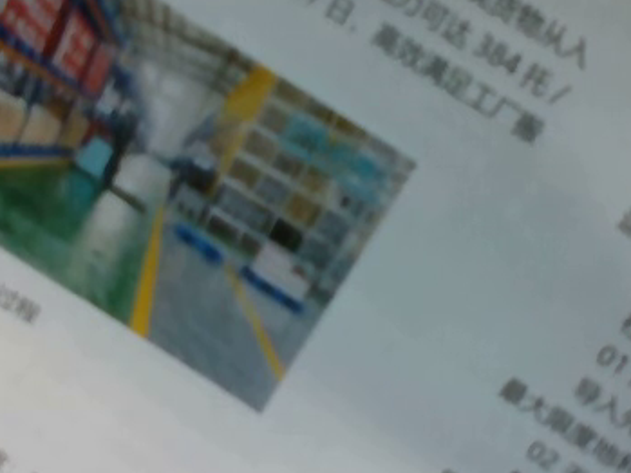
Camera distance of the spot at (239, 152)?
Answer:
about 0.126m
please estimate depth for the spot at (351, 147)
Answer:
about 0.122m
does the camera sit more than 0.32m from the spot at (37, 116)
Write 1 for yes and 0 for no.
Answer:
0
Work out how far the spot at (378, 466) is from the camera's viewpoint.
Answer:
about 0.128m
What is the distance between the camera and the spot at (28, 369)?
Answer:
about 0.137m
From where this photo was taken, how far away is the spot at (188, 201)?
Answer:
about 0.128m
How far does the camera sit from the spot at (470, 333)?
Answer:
about 0.123m
